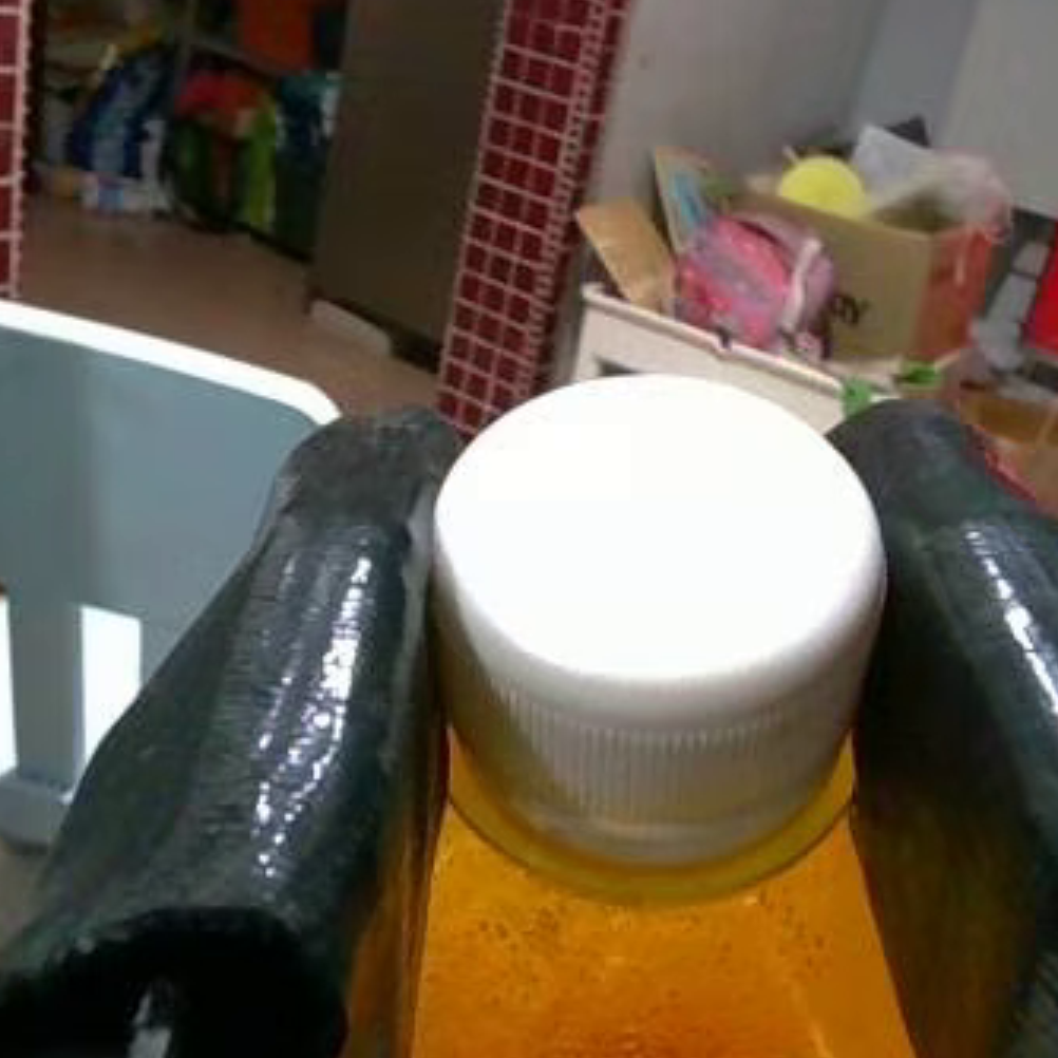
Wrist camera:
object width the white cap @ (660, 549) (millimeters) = 25
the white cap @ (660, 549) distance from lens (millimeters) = 75
